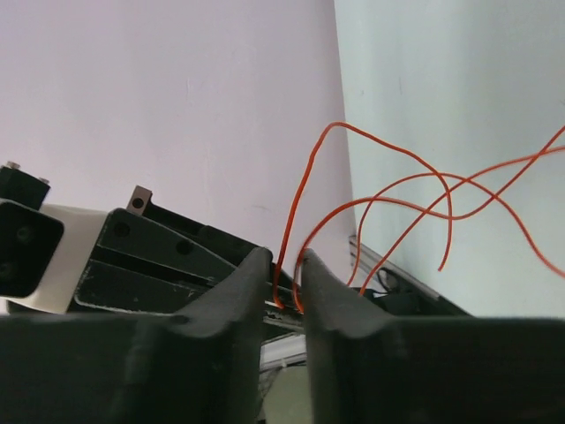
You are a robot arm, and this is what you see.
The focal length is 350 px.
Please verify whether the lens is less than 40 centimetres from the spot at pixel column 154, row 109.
Nope
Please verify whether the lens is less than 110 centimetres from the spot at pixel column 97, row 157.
Yep
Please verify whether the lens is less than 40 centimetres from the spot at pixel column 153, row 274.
Yep
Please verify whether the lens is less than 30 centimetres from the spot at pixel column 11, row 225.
Yep
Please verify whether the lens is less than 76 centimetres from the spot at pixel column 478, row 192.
Yep
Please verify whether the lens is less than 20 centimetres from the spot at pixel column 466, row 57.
Nope
